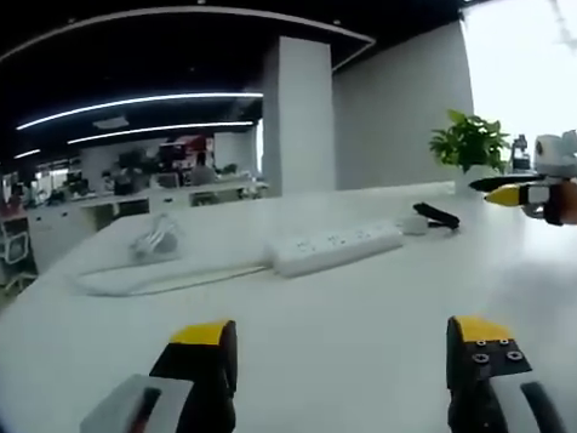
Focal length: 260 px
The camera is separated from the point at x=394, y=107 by 278.3 cm.
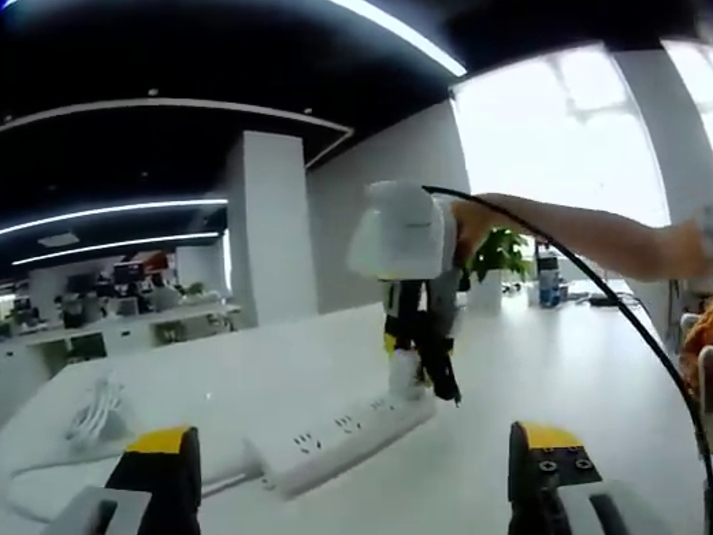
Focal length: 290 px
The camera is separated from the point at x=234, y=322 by 306.4 cm.
